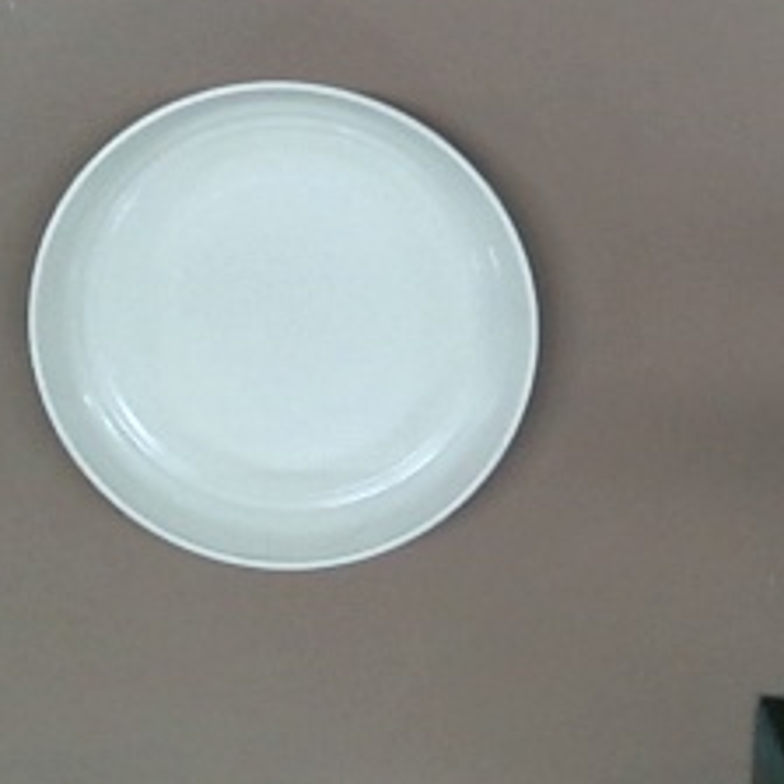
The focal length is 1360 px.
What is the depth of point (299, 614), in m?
0.586
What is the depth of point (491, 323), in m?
0.545
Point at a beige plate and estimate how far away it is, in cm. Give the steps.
Position in the image: (278, 327)
Edges: (29, 325), (540, 325)
Apparent span = 540 - 29 = 511 px
Physical span ≈ 20.1 cm
Distance = focal length * physical span / apparent span = 1360 * 20.1 / 511 = 53.5 cm
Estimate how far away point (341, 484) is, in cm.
56.7
